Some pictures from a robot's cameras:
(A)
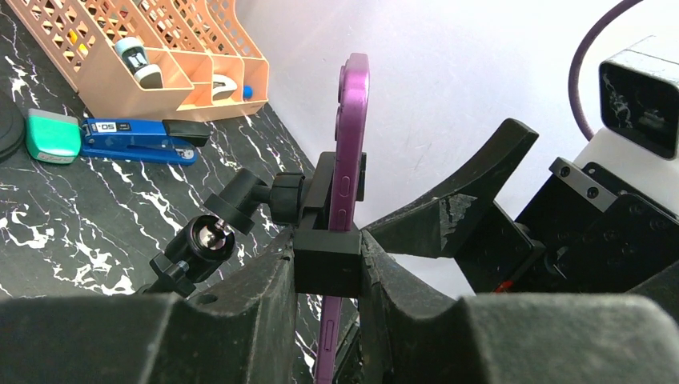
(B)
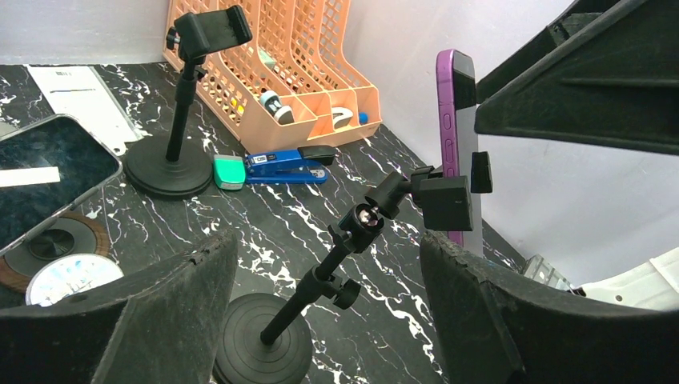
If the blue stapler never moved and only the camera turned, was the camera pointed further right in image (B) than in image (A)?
no
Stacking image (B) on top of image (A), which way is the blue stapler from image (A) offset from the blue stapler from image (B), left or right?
left
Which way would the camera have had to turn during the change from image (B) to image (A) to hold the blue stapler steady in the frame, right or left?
left
